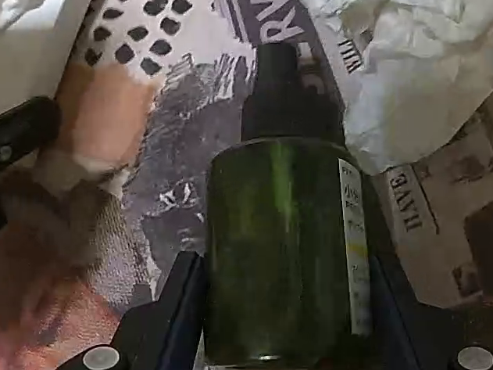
Prompt: How much distance separates the camera from the green bottle at 288,258?
Options: 19.3 centimeters | 10.1 centimeters | 5.3 centimeters | 36.8 centimeters
Response: 10.1 centimeters

Prompt: Width of the green bottle at 288,258 please.
Options: 3.7 centimeters | 2.0 centimeters | 1.1 centimeters | 0.6 centimeters
Response: 3.7 centimeters

